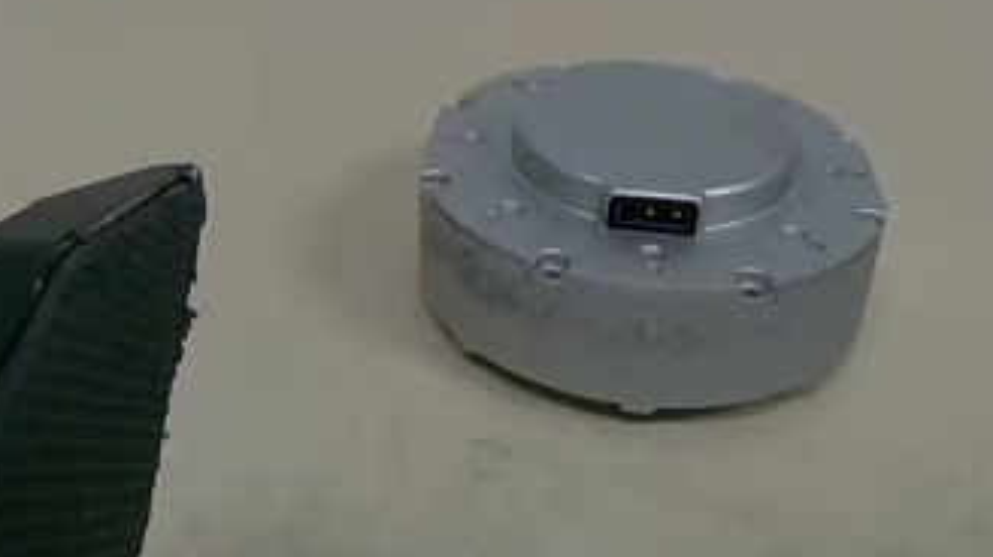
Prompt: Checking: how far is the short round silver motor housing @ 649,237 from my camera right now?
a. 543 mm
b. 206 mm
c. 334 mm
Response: b.

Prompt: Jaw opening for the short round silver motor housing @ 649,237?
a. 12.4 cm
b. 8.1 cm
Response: b.

